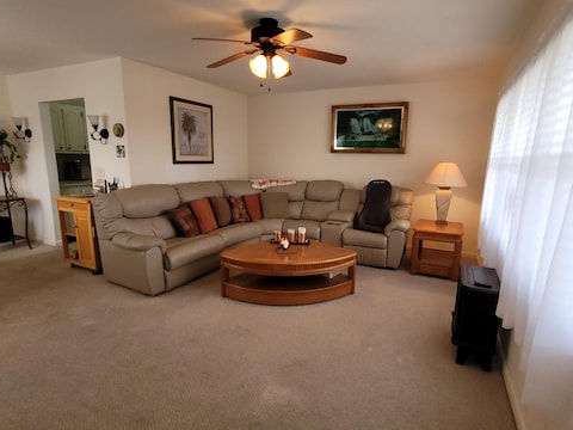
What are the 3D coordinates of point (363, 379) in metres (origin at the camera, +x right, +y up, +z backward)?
(0.49, -1.04, -1.96)

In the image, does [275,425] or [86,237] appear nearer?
[275,425]

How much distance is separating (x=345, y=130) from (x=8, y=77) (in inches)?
195

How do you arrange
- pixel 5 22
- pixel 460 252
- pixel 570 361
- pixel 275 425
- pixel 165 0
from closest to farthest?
pixel 570 361, pixel 275 425, pixel 165 0, pixel 5 22, pixel 460 252

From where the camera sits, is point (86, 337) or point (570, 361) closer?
point (570, 361)

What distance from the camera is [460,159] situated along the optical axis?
13.9 feet

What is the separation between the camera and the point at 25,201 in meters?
4.96

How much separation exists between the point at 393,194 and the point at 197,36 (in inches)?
121

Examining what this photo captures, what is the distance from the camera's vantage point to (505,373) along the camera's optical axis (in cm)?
192

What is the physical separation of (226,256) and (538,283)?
2445 millimetres

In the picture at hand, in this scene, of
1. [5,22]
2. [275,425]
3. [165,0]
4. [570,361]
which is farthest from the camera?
[5,22]

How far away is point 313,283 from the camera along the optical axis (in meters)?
3.14

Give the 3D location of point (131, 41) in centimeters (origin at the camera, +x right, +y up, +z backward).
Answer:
(-147, 167, -311)

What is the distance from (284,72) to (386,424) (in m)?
2.59

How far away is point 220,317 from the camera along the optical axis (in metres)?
2.75

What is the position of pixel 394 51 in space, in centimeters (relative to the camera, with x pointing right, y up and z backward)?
(111, 166, -313)

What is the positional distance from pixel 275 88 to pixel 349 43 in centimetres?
230

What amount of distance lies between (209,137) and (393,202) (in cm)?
297

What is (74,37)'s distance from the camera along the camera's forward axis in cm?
306

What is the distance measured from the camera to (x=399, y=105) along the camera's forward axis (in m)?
4.47

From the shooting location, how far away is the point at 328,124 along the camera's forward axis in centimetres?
508

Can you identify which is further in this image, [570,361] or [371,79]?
[371,79]

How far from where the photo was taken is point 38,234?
5.10 m
